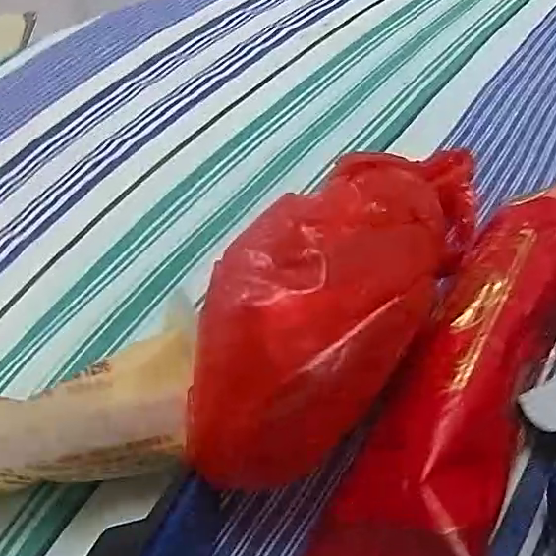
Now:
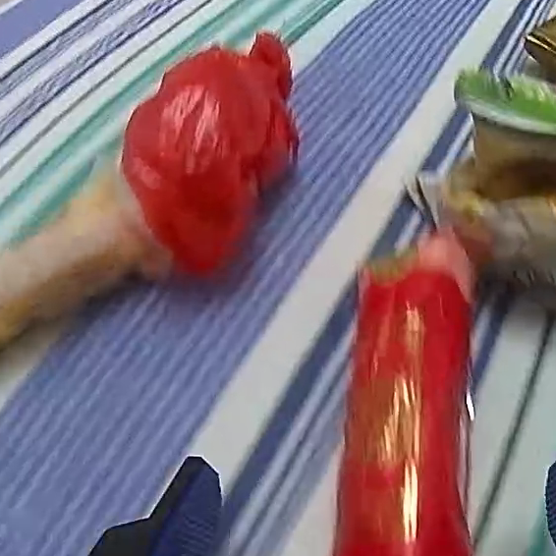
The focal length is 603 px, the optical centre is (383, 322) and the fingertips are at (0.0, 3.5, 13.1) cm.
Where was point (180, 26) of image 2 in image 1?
[279, 75]
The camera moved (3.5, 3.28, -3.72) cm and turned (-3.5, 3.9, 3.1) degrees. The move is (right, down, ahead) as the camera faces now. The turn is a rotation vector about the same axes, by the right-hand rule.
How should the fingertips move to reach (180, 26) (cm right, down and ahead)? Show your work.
Same point in image 1: (279, 75)
Lens distortion: too large to triangulate
Depth by eye ≈ 24.9 cm
Right of the camera ≈ -9.6 cm
Down from the camera ≈ -14.0 cm
From the fingertips = (right, down, depth) − fingertips = (-9.6, -14.0, 24.9) − (0.0, 3.5, 13.1) = (-9.6, -17.5, 11.8) cm
Is that point where the fingertips would close? no
